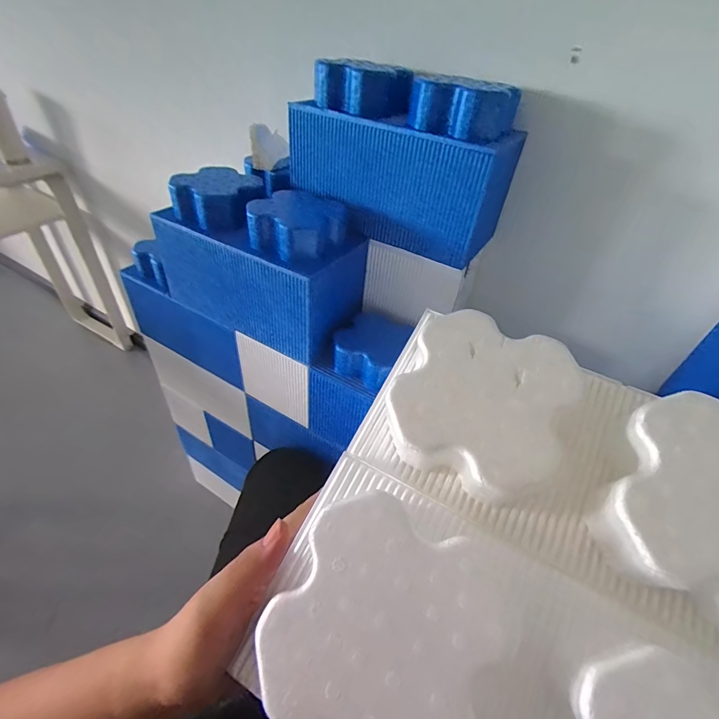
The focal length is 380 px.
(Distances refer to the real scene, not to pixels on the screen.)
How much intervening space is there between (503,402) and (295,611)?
174 mm

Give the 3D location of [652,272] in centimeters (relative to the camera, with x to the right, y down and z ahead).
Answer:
(42.9, -12.7, 55.6)

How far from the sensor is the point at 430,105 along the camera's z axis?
1.508ft

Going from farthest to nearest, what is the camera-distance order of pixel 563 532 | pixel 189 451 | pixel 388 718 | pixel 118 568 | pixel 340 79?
pixel 118 568 → pixel 189 451 → pixel 340 79 → pixel 563 532 → pixel 388 718

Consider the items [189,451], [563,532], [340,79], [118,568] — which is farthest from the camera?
[118,568]

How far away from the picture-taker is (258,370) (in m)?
0.708

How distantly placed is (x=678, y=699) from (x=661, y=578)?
5.2 cm

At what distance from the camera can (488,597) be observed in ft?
0.634

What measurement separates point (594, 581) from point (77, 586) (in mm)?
1515

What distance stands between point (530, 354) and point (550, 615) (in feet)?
0.534

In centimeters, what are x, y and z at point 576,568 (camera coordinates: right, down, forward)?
(14.1, 13.6, 24.7)

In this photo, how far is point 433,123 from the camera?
1.546 feet

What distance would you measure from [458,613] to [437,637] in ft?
0.051

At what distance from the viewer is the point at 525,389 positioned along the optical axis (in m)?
0.255

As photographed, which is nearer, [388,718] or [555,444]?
[388,718]

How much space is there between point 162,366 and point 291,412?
48.1 centimetres

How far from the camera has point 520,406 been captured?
0.819ft

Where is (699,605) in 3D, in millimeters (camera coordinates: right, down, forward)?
(206, 149, 231)

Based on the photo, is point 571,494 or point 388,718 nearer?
point 388,718

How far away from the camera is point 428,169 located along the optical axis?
0.484 m

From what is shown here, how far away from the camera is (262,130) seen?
60.3 cm

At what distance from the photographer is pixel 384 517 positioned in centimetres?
21.4

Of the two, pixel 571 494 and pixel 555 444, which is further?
pixel 571 494
